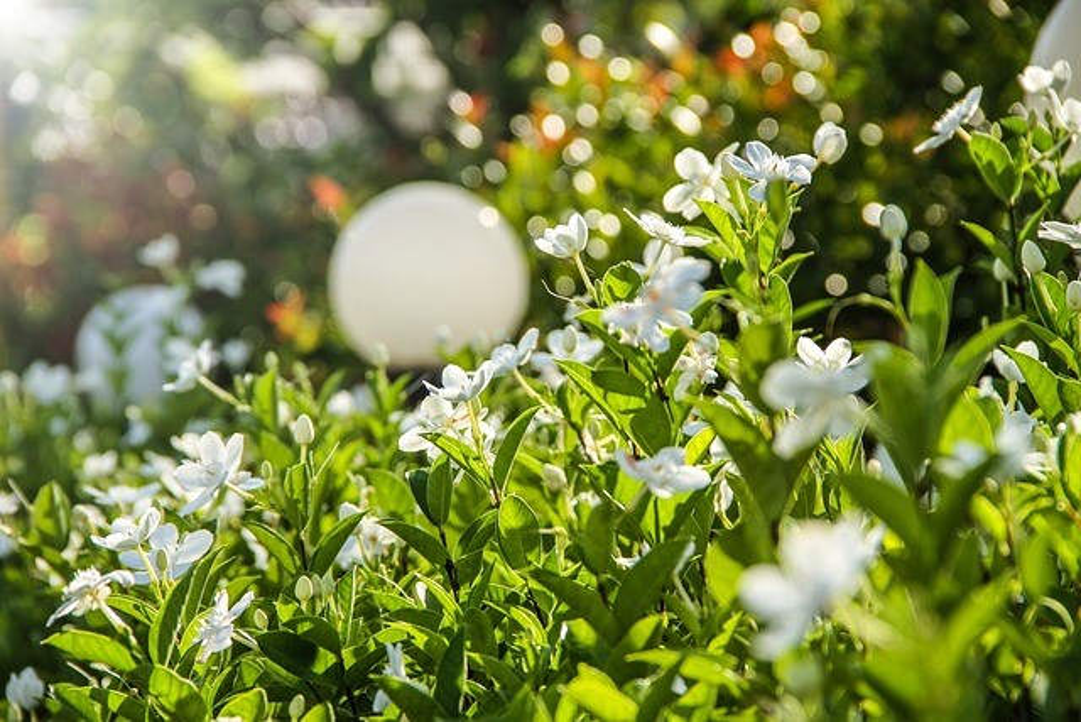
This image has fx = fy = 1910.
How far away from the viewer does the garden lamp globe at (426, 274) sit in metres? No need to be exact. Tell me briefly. The camera is 2.08 m from the garden lamp globe at (426, 274).
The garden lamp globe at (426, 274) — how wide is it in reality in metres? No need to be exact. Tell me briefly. Something like 0.22 m.
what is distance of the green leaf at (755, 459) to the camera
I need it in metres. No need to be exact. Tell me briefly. 0.65 m or so.
